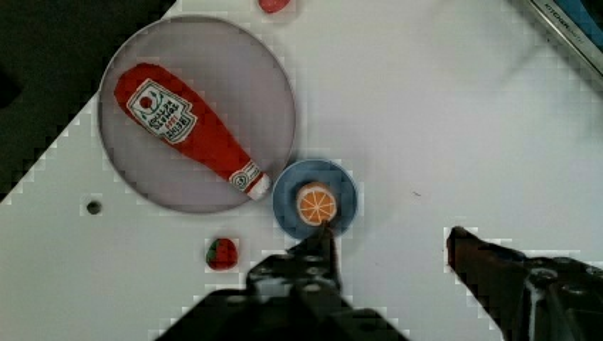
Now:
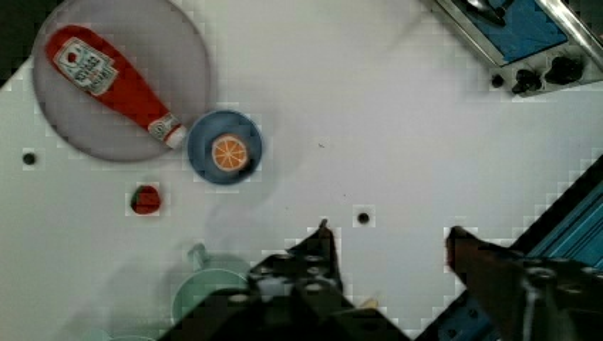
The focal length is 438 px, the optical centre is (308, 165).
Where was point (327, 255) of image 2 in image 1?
on the gripper
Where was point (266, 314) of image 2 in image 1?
on the gripper
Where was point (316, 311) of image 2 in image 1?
on the gripper
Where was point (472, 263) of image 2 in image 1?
on the gripper
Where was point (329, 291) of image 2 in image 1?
on the gripper
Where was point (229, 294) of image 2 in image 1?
on the gripper
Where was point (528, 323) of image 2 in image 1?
on the gripper
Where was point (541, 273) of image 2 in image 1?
on the gripper
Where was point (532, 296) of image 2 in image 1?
on the gripper
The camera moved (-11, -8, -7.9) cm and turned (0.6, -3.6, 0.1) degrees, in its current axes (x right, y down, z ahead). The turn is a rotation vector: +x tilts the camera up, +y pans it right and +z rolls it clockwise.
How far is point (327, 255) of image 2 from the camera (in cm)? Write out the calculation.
Same point in image 1: it moves with the camera, so can't triangulate
Estimated depth ≈ 13.5 cm
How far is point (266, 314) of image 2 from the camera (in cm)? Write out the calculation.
Same point in image 1: it moves with the camera, so can't triangulate
Estimated depth ≈ 10.5 cm
